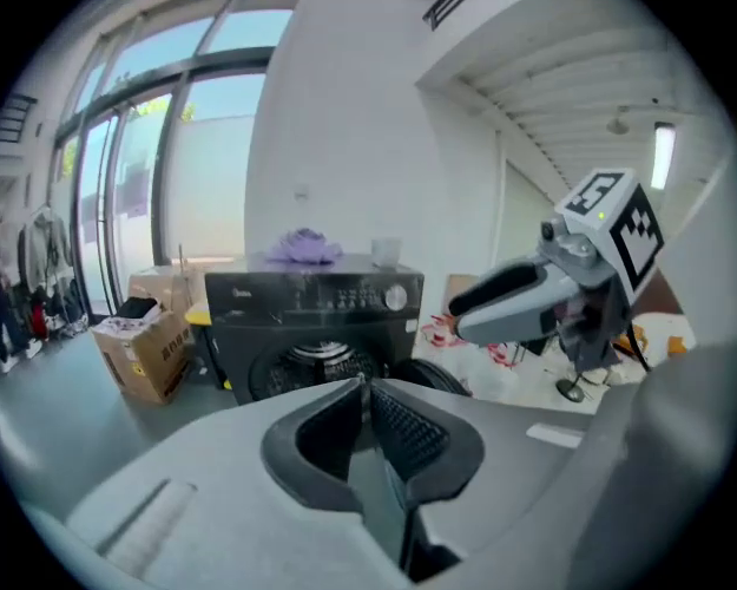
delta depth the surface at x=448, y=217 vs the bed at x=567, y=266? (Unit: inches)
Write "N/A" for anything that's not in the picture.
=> N/A
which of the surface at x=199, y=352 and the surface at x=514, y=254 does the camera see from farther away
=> The surface at x=514, y=254
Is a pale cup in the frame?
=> Yes
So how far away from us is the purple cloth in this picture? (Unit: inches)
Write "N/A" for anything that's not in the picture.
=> About 20.9 inches
